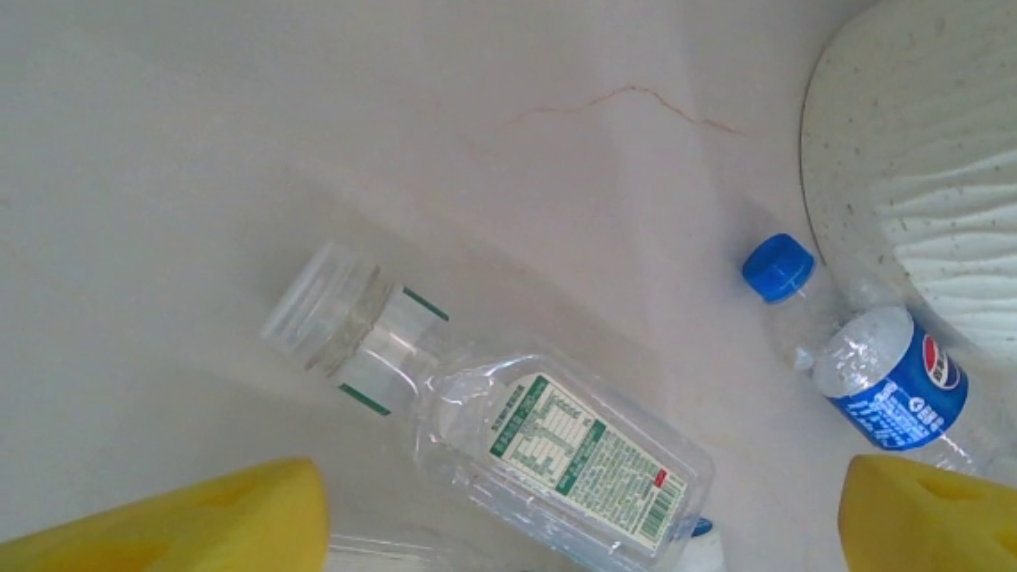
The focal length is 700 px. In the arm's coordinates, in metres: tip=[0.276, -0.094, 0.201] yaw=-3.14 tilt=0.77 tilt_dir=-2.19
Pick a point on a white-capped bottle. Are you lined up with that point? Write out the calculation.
White-capped bottle: pixel (520, 428)
Where the gripper would land if it went straight down: (354, 407)
Error right in the picture: about 0.047 m
Error up in the picture: about -0.007 m
Picture right, in the arm's axes = (cos(yaw), sin(yaw)) = (cos(-3.14), sin(-3.14)) = (-1.000, -0.002)
Picture up, in the arm's axes = (-sin(yaw), cos(yaw)) = (0.002, -1.000)
Move = error right * picture right + error up * picture up = 0.047 * (-1.000, -0.002) + (-0.007) * (0.002, -1.000) = (-0.047, 0.007) m
Goal = tip + move = (0.276, -0.094) + (-0.047, 0.007) = (0.229, -0.087) m
Distance to move = sqrt((-0.047)^2 + 0.007^2) = 0.048 m
Lined up (within 0.02 m)? 0.048 >= 0.02, so no
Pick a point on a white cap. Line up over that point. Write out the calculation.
White cap: pixel (702, 571)
Where the gripper would land if it went straight down: (354, 407)
Error right in the picture: about 0.128 m
Error up in the picture: about -0.066 m
Picture right, in the arm's axes = (cos(yaw), sin(yaw)) = (cos(-3.14), sin(-3.14)) = (-1.000, -0.002)
Picture up, in the arm's axes = (-sin(yaw), cos(yaw)) = (0.002, -1.000)
Move = error right * picture right + error up * picture up = 0.128 * (-1.000, -0.002) + (-0.066) * (0.002, -1.000) = (-0.128, 0.066) m
Goal = tip + move = (0.276, -0.094) + (-0.128, 0.066) = (0.148, -0.028) m
Distance to move = sqrt((-0.128)^2 + 0.066^2) = 0.144 m
Already lined up (within 0.02 m)? 0.144 >= 0.02, so no
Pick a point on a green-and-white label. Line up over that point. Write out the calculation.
Green-and-white label: pixel (567, 451)
Where the gripper would land if it went straight down: (354, 407)
Error right in the picture: about 0.062 m
Error up in the picture: about -0.015 m
Picture right, in the arm's axes = (cos(yaw), sin(yaw)) = (cos(-3.14), sin(-3.14)) = (-1.000, -0.002)
Picture up, in the arm's axes = (-sin(yaw), cos(yaw)) = (0.002, -1.000)
Move = error right * picture right + error up * picture up = 0.062 * (-1.000, -0.002) + (-0.015) * (0.002, -1.000) = (-0.062, 0.015) m
Goal = tip + move = (0.276, -0.094) + (-0.062, 0.015) = (0.214, -0.079) m
Distance to move = sqrt((-0.062)^2 + 0.015^2) = 0.064 m
Already lined up (within 0.02 m)? 0.064 >= 0.02, so no
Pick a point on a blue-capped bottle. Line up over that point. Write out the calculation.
Blue-capped bottle: pixel (873, 359)
Where the gripper would land if it went straight down: (354, 407)
Error right in the picture: about 0.222 m
Error up in the picture: about 0.011 m
Picture right, in the arm's axes = (cos(yaw), sin(yaw)) = (cos(-3.14), sin(-3.14)) = (-1.000, -0.002)
Picture up, in the arm's axes = (-sin(yaw), cos(yaw)) = (0.002, -1.000)
Move = error right * picture right + error up * picture up = 0.222 * (-1.000, -0.002) + 0.011 * (0.002, -1.000) = (-0.222, -0.011) m
Goal = tip + move = (0.276, -0.094) + (-0.222, -0.011) = (0.054, -0.105) m
Distance to move = sqrt((-0.222)^2 + (-0.011)^2) = 0.222 m
Already lined up (within 0.02 m)? 0.222 >= 0.02, so no
